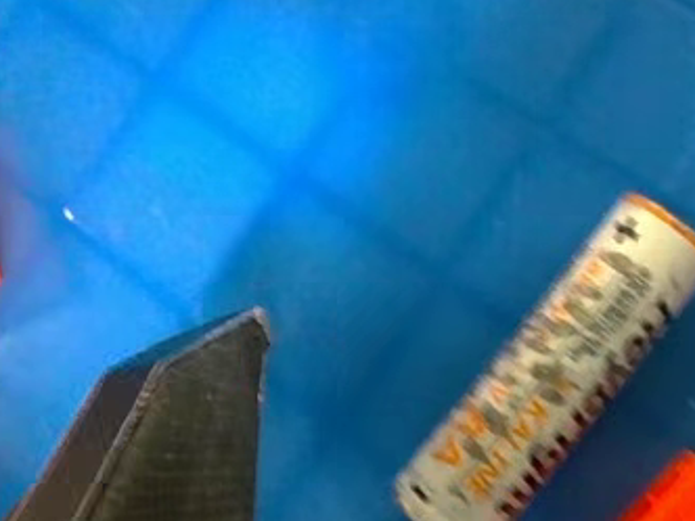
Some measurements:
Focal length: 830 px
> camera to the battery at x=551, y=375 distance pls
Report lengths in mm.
100
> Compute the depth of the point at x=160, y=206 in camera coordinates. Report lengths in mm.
132
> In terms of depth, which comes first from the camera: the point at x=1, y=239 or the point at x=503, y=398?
point at x=503, y=398
